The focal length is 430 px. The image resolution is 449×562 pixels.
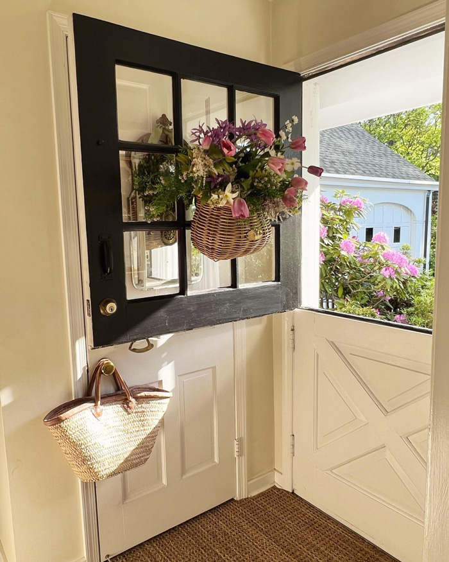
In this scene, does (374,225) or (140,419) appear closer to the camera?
(140,419)

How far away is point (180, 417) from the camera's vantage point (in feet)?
6.70

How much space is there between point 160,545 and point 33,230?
1.50 meters

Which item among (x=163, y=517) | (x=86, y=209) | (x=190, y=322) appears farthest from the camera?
(x=163, y=517)

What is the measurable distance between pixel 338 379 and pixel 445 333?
159 centimetres

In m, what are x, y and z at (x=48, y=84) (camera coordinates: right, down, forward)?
(-0.63, -0.71, 1.55)

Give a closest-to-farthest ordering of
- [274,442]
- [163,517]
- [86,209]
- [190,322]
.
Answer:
[86,209]
[190,322]
[163,517]
[274,442]

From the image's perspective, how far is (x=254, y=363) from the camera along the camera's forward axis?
228 centimetres

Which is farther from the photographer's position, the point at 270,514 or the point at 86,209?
the point at 270,514

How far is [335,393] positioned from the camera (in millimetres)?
2055

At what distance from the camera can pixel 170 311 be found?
5.38 feet

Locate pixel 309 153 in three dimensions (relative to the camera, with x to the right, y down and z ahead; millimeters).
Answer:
(423, -632, 2146)

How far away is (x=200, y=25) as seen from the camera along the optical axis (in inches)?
73.1

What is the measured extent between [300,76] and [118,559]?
2.29 metres

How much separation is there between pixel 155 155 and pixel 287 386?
1359 millimetres

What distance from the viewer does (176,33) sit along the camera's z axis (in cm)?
180

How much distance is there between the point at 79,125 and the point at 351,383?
154 cm

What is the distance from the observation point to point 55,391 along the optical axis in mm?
1678

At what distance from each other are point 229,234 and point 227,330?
0.74 metres

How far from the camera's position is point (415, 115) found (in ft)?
6.35

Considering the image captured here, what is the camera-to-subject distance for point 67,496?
5.73ft

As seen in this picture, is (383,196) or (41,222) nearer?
(41,222)

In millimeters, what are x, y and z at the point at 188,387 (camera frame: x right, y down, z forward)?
(-170, 508, 2057)
